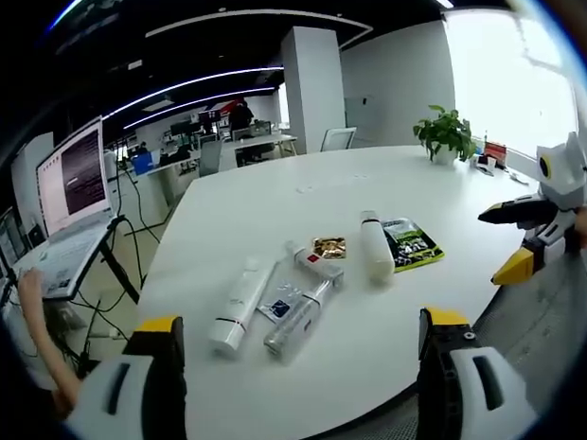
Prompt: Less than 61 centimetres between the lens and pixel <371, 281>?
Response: Yes

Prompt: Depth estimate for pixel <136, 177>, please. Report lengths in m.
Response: ~1.90 metres

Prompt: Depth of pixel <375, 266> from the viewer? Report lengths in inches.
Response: ~11 inches

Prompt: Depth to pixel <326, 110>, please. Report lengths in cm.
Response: ~270 centimetres

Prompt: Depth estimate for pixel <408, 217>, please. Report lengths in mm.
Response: ~429 millimetres

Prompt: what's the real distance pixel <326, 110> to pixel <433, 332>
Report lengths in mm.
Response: ~3183 millimetres

